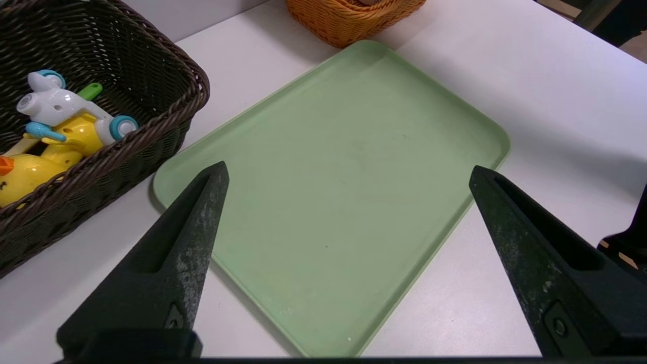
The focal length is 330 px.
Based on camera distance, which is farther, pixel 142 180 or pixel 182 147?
pixel 182 147

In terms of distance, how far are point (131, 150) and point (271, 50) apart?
0.947 feet

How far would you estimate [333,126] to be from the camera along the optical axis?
414mm

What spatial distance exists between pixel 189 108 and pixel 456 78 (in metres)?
0.403

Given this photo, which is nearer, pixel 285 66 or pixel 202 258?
pixel 202 258

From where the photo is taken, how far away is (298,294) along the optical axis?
0.305 meters

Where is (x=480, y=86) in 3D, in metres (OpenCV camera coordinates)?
(0.242, -0.151, 0.498)

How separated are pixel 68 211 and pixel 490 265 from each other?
1.338 feet

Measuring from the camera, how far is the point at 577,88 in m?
0.528

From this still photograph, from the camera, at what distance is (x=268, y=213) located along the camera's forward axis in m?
0.342

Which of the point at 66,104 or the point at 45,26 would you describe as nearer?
the point at 66,104

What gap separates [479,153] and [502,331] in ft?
0.710

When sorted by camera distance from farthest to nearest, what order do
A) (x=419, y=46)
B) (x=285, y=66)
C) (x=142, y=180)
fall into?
(x=419, y=46), (x=285, y=66), (x=142, y=180)

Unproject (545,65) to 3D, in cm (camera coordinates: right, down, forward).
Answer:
(37.8, -20.2, 54.9)

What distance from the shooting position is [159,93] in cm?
34.4

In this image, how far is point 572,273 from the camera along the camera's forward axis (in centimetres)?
7.4

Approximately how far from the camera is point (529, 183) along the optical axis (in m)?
0.415

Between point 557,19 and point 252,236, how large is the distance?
71.7 centimetres

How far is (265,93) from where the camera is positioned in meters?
0.428

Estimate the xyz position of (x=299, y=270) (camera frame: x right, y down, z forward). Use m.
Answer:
(-0.022, 0.084, 0.317)

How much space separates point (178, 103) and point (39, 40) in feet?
0.579

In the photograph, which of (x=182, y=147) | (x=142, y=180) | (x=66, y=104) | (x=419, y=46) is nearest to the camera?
(x=66, y=104)

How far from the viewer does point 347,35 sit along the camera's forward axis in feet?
1.507
